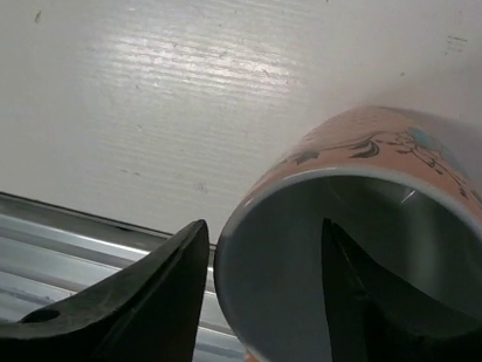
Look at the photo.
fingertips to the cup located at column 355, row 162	5.0 centimetres
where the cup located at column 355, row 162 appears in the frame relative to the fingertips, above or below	above
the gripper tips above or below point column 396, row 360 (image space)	above
